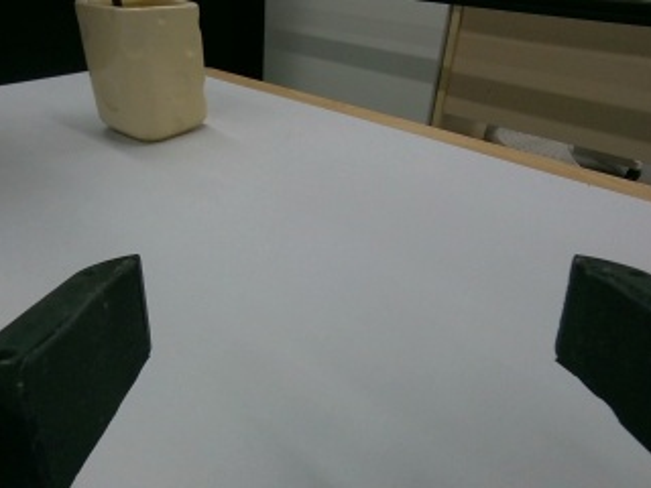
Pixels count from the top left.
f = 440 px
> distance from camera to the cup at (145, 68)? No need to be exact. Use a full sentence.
From where the picture was taken, the cup at (145, 68) is about 357 mm away.
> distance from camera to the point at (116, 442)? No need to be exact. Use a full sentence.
From where the picture was taken, the point at (116, 442) is about 159 mm away.
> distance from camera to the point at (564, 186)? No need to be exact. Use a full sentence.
From where the picture was taken, the point at (564, 186) is about 371 mm away.
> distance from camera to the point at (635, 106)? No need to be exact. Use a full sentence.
From where the picture was taken, the point at (635, 106) is about 1207 mm away.
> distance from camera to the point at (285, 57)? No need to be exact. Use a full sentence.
From where the picture was taken, the point at (285, 57) is about 1753 mm away.
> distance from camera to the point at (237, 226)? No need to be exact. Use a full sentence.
From where the picture was taken, the point at (237, 226) is about 287 mm away.
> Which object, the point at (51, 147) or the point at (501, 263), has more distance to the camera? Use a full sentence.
As for the point at (51, 147) and the point at (501, 263), the farther away is the point at (51, 147).
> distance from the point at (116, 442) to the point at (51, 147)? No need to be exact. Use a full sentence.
Measured point to point, the point at (116, 442) and the point at (51, 147) are 313 mm apart.
